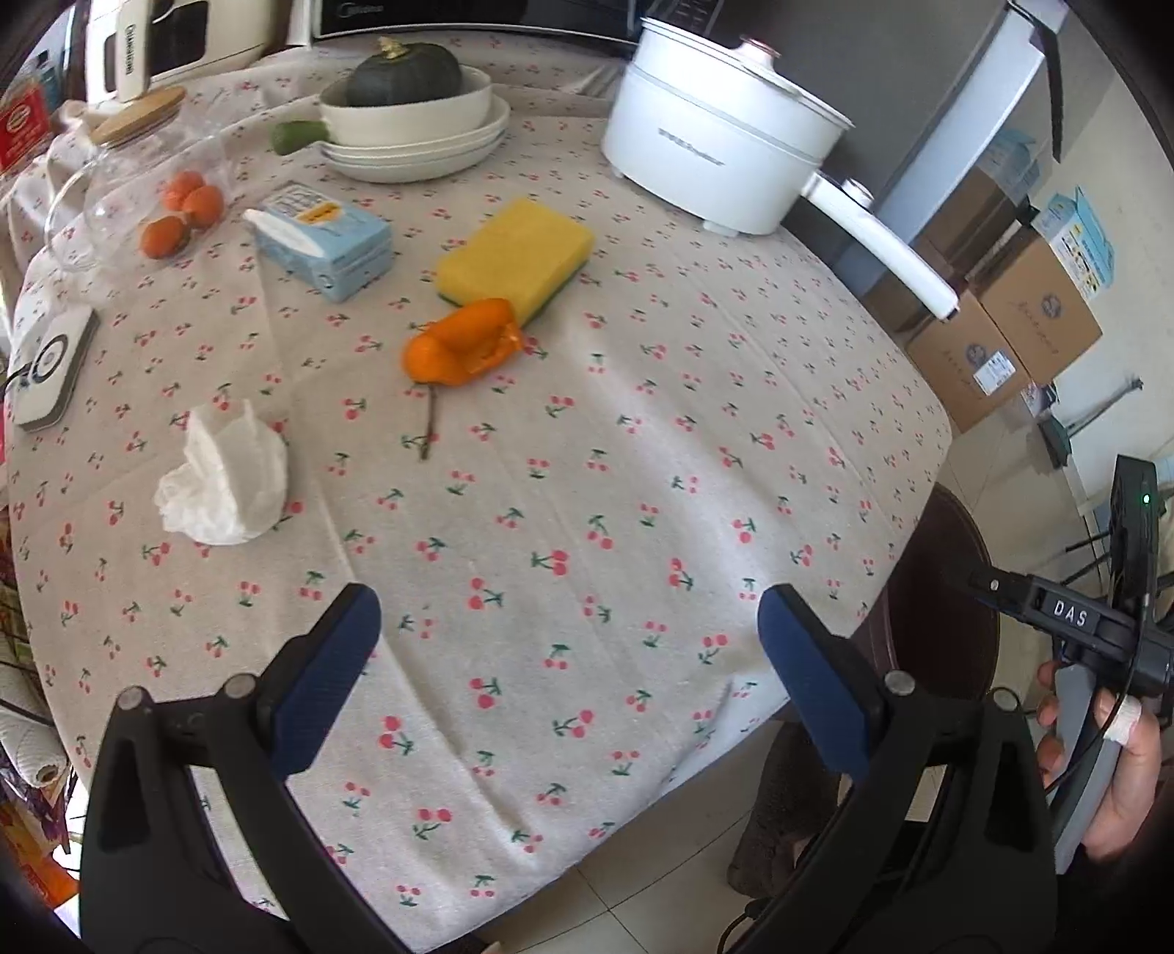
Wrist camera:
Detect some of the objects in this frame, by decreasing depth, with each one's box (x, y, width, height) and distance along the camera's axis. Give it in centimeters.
1. white bowl: [321, 95, 190, 69]; 30.3 cm
2. white electric pot: [602, 18, 356, 300]; 29.4 cm
3. white plate: [325, 134, 179, 49]; 28.5 cm
4. white bowl: [320, 65, 172, 82]; 25.1 cm
5. yellow sponge: [435, 198, 159, 128]; 24.5 cm
6. orange pepper: [401, 298, 121, 88]; 22.0 cm
7. blue tissue pack: [244, 182, 149, 120]; 20.9 cm
8. crumpled white tissue: [153, 400, 135, 145]; 14.5 cm

